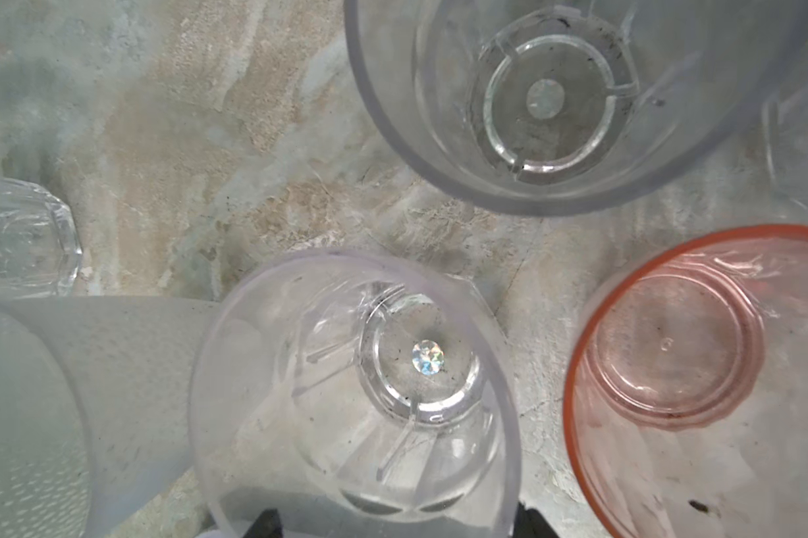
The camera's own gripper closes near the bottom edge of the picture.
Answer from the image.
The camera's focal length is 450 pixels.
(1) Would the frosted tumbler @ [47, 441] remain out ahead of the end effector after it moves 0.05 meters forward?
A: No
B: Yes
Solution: A
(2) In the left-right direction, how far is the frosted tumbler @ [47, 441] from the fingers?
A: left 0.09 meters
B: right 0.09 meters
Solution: A
